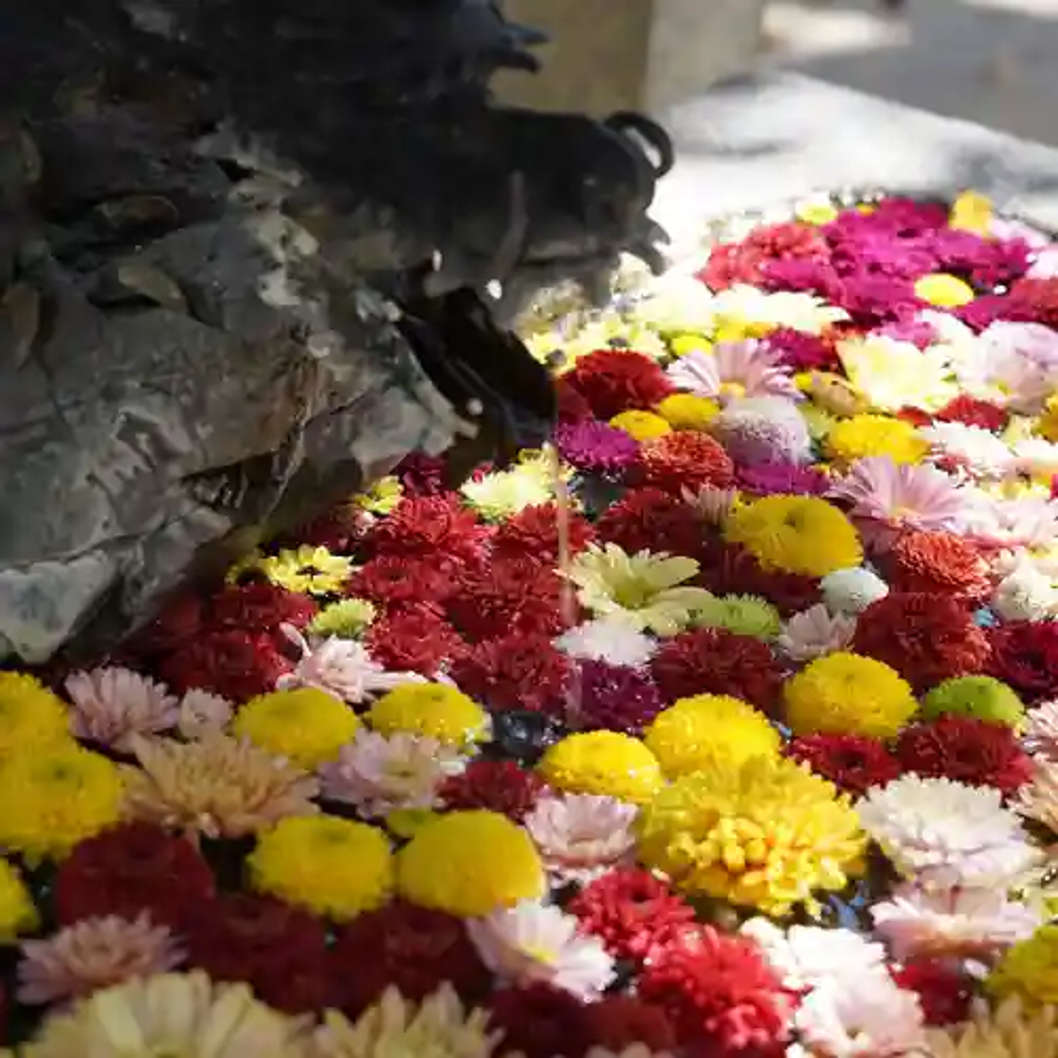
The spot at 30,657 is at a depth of 0.992 meters.
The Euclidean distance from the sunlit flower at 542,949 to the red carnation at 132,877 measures 0.137 meters.
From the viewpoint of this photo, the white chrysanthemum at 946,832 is 0.958 meters away.
